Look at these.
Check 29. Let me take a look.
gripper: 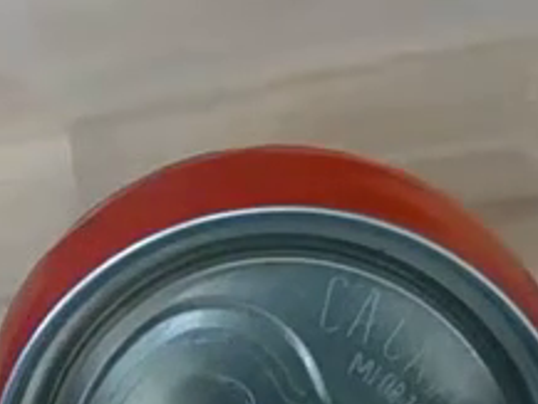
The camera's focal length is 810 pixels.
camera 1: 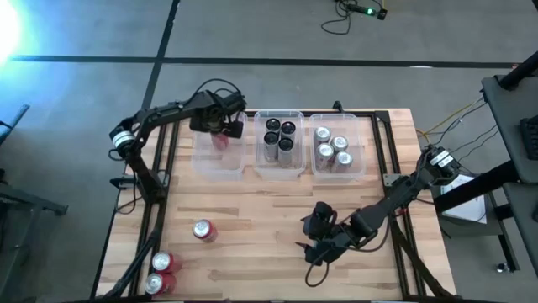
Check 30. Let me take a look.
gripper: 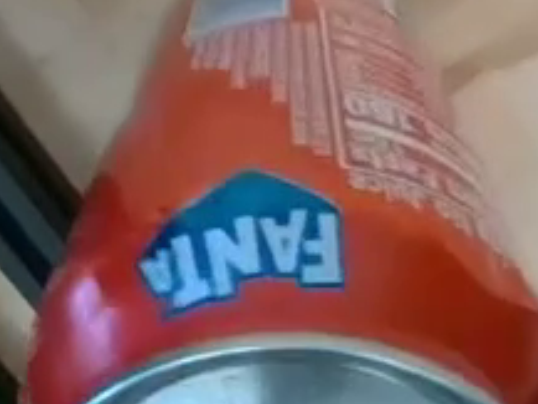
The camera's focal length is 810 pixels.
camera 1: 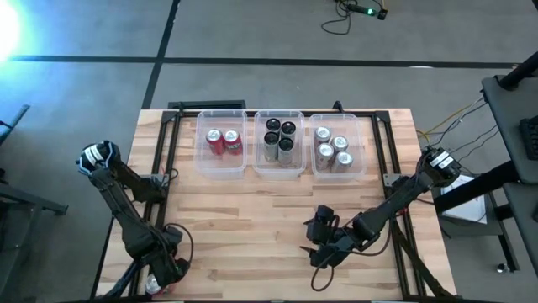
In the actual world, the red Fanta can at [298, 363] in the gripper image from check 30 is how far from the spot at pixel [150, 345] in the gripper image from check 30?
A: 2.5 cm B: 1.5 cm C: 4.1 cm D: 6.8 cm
B
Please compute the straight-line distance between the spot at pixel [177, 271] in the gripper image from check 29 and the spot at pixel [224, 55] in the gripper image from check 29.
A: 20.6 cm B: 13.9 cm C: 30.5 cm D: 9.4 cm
B
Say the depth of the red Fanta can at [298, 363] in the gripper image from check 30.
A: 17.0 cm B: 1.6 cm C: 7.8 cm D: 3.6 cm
C
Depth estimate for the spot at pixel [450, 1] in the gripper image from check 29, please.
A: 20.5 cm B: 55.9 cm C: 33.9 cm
A
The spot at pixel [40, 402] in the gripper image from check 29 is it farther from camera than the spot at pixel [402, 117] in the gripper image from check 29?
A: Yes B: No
B
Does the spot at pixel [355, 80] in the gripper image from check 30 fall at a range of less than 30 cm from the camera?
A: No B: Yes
B
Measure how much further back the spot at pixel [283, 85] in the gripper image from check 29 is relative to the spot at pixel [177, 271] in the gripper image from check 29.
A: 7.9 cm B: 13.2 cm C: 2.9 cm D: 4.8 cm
B
